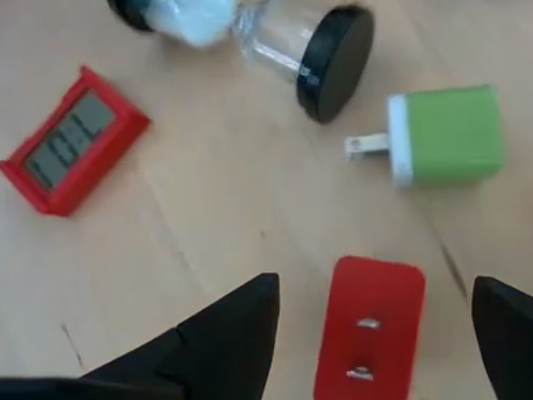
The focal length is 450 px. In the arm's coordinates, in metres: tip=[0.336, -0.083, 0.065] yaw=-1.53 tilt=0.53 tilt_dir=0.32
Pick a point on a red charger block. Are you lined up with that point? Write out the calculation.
Red charger block: at (378, 288)
Going straight down, the gripper lands at: (378, 293)
Error right in the picture ≈ 0.000 m
Error up in the picture ≈ 0.001 m
Picture right, in the arm's axes = (cos(yaw), sin(yaw)) = (cos(-1.53), sin(-1.53)) = (0.041, -0.999)
Picture up, in the arm's axes = (-sin(yaw), cos(yaw)) = (0.999, 0.041)
Move = error right · picture right + error up · picture up = 0.000 · (0.041, -0.999) + 0.001 · (0.999, 0.041) = (0.001, 0.000) m
Target = tip + move = (0.336, -0.083) + (0.001, 0.000) = (0.337, -0.083) m
Distance to move = √(0.001² + 0.000²) = 0.001 m
Lined up (within 0.02 m)? 0.001 < 0.02, so yes
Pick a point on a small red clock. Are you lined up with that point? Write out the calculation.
Small red clock: at (56, 169)
Going straight down, the gripper lands at: (378, 293)
Error right in the picture ≈ -0.146 m
Error up in the picture ≈ 0.054 m
Picture right, in the arm's axes = (cos(yaw), sin(yaw)) = (cos(-1.53), sin(-1.53)) = (0.041, -0.999)
Picture up, in the arm's axes = (-sin(yaw), cos(yaw)) = (0.999, 0.041)
Move = error right · picture right + error up · picture up = -0.146 · (0.041, -0.999) + 0.054 · (0.999, 0.041) = (0.048, 0.148) m
Target = tip + move = (0.336, -0.083) + (0.048, 0.148) = (0.384, 0.065) m
Distance to move = √(0.048² + 0.148²) = 0.156 m
Lined up (within 0.02 m)? 0.156 ≥ 0.02, so no
